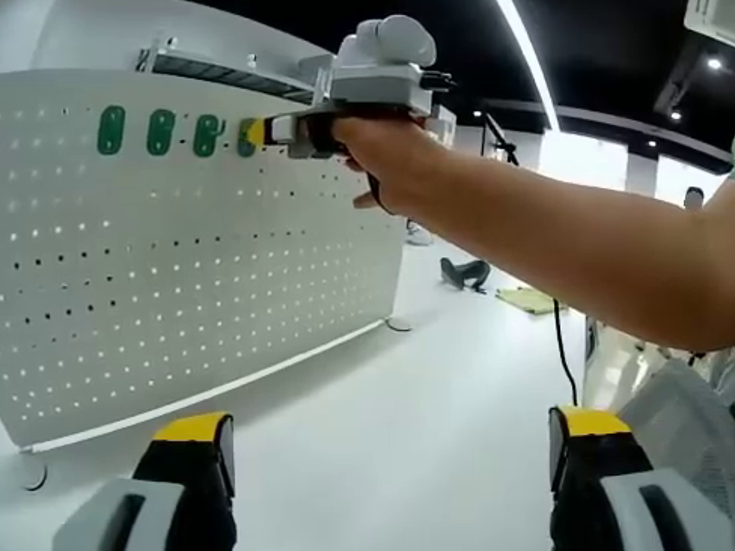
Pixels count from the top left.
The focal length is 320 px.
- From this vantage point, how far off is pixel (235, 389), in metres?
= 0.392
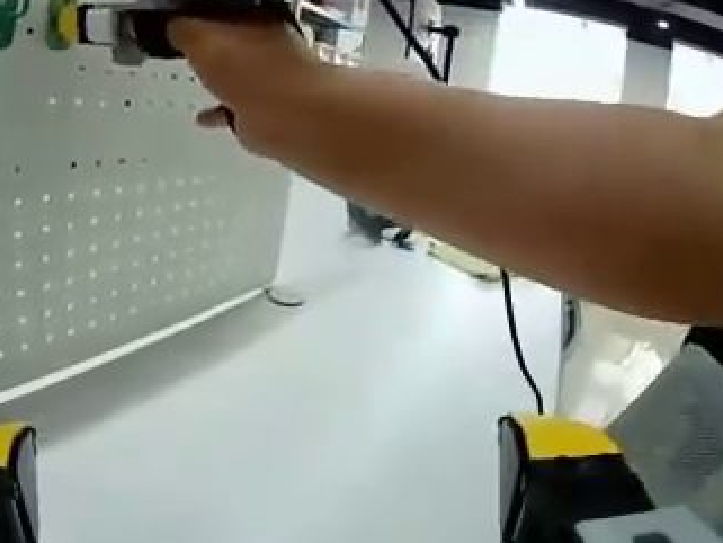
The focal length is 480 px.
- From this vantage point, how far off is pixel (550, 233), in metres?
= 0.196
